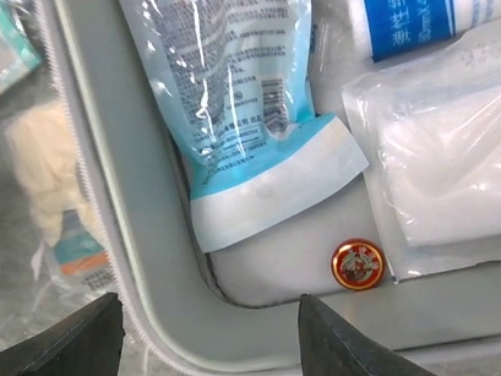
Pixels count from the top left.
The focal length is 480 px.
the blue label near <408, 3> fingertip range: 14.6 cm
